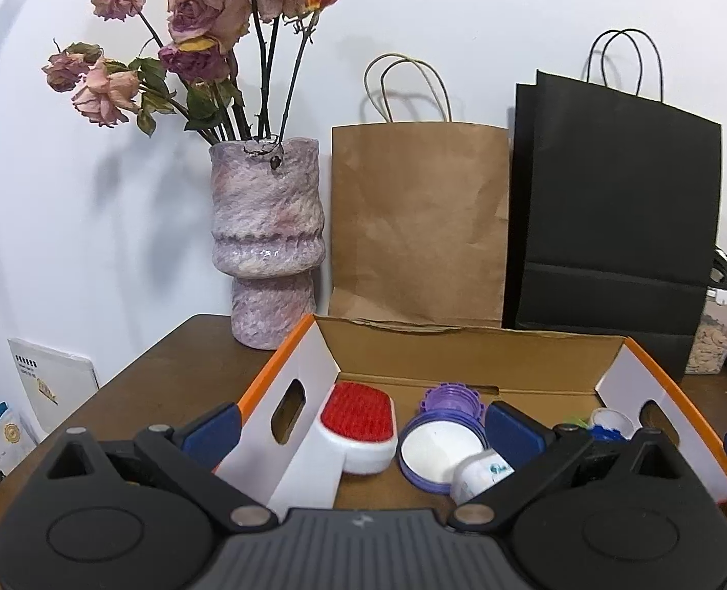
**Which object lies further away from the lens, the spot at 613,481 or the spot at 326,377?
A: the spot at 613,481
B: the spot at 326,377**
B

**Judging from the image, how far is the spot at 662,362 from the spot at 326,377?
A: 21.5 cm
B: 39.8 cm
C: 6.2 cm
D: 11.5 cm**
B

**Now find how far the spot at 328,417 is from the spot at 613,481.
A: 28.2 cm
B: 18.8 cm**
B

**The spot at 345,197 is how far from the camera?
A: 44.0 cm
B: 77.2 cm**
A

**Please tell me the depth of the spot at 662,362 as seen from the camera.
A: 35.4 cm
B: 66.3 cm**
A

**Guess how far the spot at 411,257 is from the lens.
A: 22.3 cm
B: 148.2 cm
C: 78.8 cm
D: 41.9 cm**
D

**Farther one, the spot at 328,417 or the spot at 594,25?
A: the spot at 594,25
B: the spot at 328,417**
A

